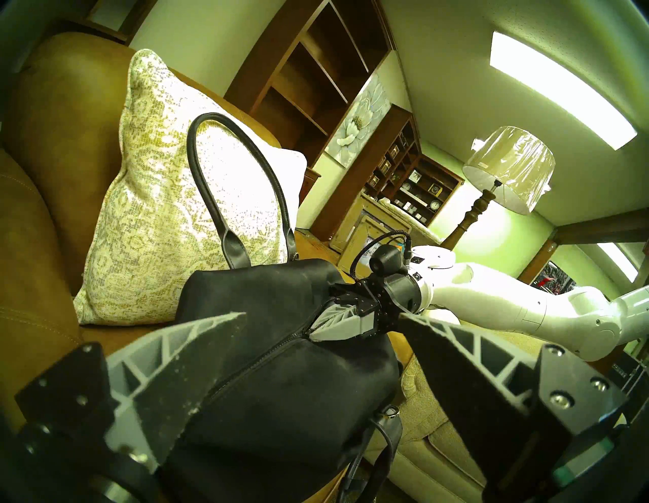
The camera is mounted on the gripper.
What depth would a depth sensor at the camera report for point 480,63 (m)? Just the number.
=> 1.87
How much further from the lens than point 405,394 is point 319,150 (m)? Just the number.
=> 1.40
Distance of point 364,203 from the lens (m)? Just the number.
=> 1.28
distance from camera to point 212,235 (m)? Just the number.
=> 0.37
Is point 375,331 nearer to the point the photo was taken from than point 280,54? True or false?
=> True
